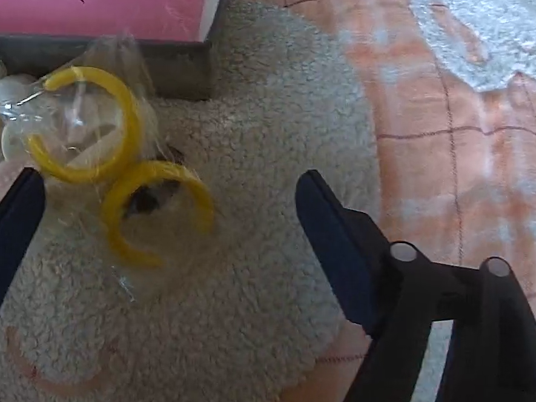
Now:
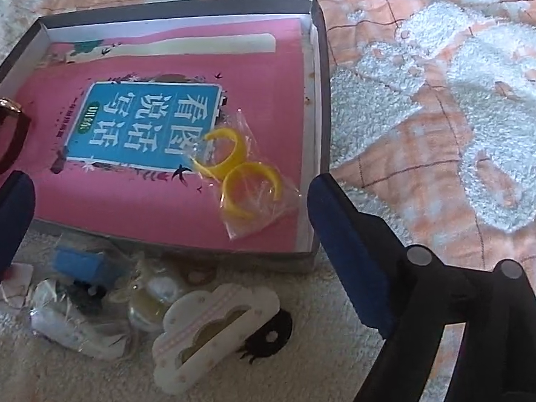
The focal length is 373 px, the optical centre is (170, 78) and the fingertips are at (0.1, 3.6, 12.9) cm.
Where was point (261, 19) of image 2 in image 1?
out of view
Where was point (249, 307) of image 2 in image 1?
[116, 126]
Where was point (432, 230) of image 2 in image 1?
[378, 61]
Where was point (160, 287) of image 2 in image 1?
[4, 93]
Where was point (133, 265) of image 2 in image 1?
out of view
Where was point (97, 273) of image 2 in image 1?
out of view
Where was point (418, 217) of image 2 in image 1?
[357, 43]
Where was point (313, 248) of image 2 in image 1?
[207, 40]
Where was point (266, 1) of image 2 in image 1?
out of view
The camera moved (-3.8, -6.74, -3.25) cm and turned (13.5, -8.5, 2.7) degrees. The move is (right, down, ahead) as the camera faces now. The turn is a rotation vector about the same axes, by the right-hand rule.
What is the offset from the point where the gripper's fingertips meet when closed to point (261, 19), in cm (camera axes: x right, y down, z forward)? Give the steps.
Match in image 1: out of view, so can't triangulate
Depth ≈ 33.4 cm
Right of the camera ≈ 8.4 cm
Down from the camera ≈ -5.4 cm
Offset = (right, down, depth) - fingertips = (8.4, -5.4, 33.4) - (0.1, 3.6, 12.9) = (8.3, -9.0, 20.5) cm
Between the fingers? no
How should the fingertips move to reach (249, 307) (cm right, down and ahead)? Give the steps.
Match in image 1: (116, 126)
Lens distortion: too large to triangulate
Depth ≈ 15.9 cm
Right of the camera ≈ 4.0 cm
Down from the camera ≈ 11.5 cm
Offset = (right, down, depth) - fingertips = (4.0, 11.5, 15.9) - (0.1, 3.6, 12.9) = (3.9, 7.9, 3.0) cm
Between the fingers? no
